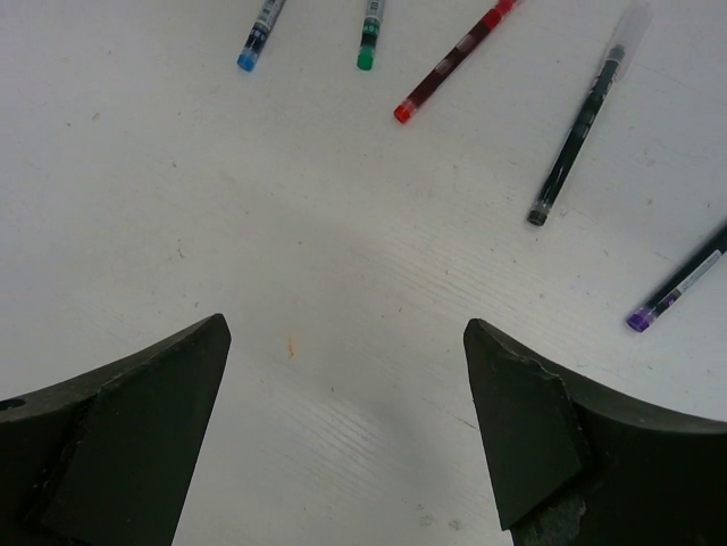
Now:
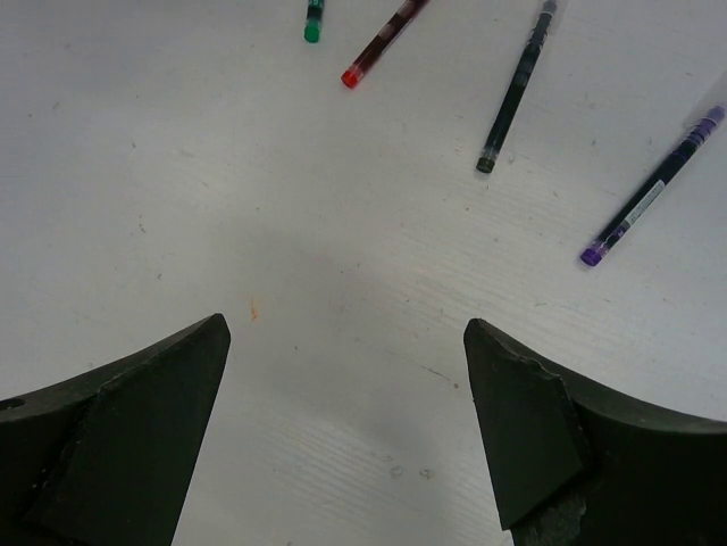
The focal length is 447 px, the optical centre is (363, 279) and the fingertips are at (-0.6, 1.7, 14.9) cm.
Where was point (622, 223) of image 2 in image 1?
[673, 291]
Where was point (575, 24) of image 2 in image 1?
[642, 73]
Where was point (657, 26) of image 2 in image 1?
out of view
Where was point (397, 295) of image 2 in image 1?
[437, 344]
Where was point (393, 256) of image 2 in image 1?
[436, 304]
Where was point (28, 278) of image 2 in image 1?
[62, 294]
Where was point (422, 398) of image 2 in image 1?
[455, 450]
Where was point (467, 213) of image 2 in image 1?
[514, 265]
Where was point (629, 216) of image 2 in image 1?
[682, 285]
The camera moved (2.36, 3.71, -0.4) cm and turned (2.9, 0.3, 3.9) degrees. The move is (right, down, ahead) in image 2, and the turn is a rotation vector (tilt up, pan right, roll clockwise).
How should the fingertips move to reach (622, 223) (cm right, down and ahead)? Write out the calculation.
Same point in image 1: (673, 291)
Lens distortion: small
Corrected for the turn = (673, 291) rotated by (-2.9, -0.3, -3.9) degrees = (671, 293)
Parallax in y = 293 - 223 = 70 px
Pixels from centre = 293 - 279 = 14 px
Depth = (focal length × move down - pixels from centre × move ahead) / parallax = (447 × 3.71 - 14 × (-0.4)) / 70 = (1658.37 - (-5.6)) / 70 = 1663.97 / 70 = 23.8 cm
Right of the camera ≈ 13.9 cm
Down from the camera ≈ -3.0 cm
From the fingertips = (right, down, depth) - fingertips = (13.9, -3.0, 23.8) - (-0.6, 1.7, 14.9) = (14.5, -4.7, 8.9) cm
Would closing now pinch that exact spot? no
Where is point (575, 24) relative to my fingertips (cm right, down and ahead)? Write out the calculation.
Same point in image 1: (642, 73)
Lens distortion: small
Corrected for the turn = (642, 73) rotated by (-2.9, -0.3, -3.9) degrees = (619, 83)
Parallax in y = 83 - 24 = 59 px
Pixels from centre = 83 - 279 = -196 px
Depth = (focal length × move down - pixels from centre × move ahead) / parallax = (447 × 3.71 - (-196) × (-0.4)) / 59 = (1658.37 - 78.4) / 59 = 1579.97 / 59 = 26.8 cm
Right of the camera ≈ 12.9 cm
Down from the camera ≈ -15.5 cm
From the fingertips = (right, down, depth) - fingertips = (12.9, -15.5, 26.8) - (-0.6, 1.7, 14.9) = (13.5, -17.2, 11.9) cm
Would closing now pinch that exact spot? no
